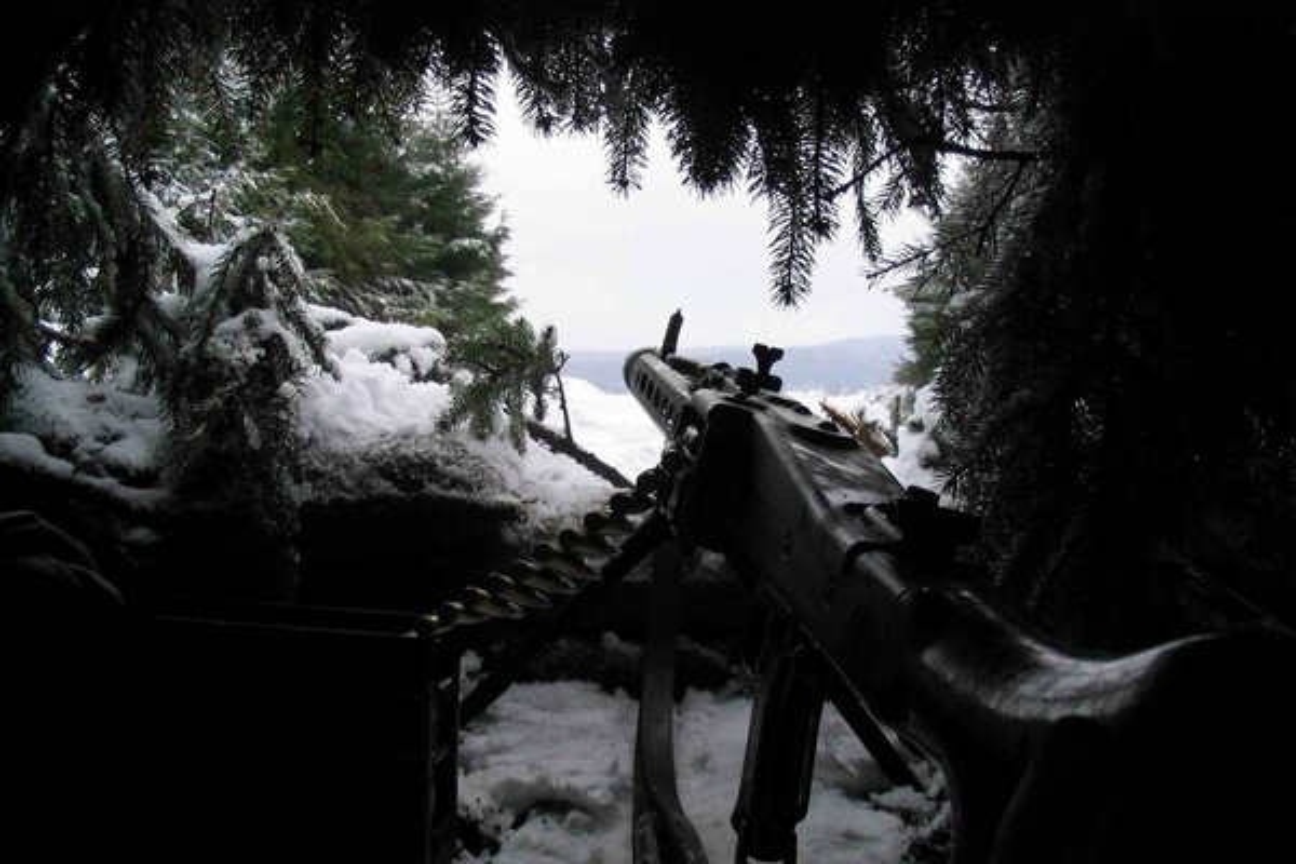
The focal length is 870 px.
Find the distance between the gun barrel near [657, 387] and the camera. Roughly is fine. about 41 inches
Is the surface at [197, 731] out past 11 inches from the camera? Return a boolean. true
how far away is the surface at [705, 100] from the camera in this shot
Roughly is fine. about 25 inches
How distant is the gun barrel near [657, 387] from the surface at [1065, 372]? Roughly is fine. about 19 inches
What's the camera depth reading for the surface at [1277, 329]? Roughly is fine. about 25 inches
